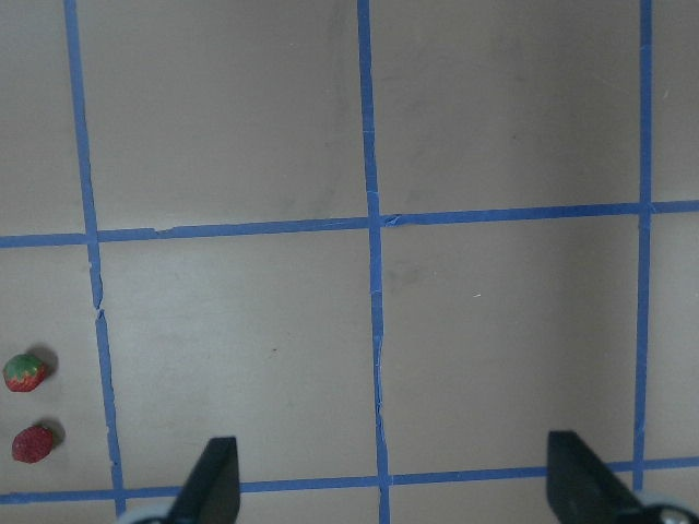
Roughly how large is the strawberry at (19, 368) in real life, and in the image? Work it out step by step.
Actual span ≈ 3.3 cm
Edges: (10, 359), (37, 386)
Span in pixels = sqrt((37 - 10)^2 + (386 - 359)^2) = 38 px
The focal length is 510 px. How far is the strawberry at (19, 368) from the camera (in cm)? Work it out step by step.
Depth = focal length * actual span / span in pixels = 510 * 3.3 / 38 = 44.3 cm
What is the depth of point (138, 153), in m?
0.43
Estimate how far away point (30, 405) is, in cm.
45.5
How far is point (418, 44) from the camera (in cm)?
42.1
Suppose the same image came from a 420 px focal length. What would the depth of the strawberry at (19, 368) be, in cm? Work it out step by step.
Depth = focal length * actual span / span in pixels = 420 * 3.3 / 38 = 36.5 cm
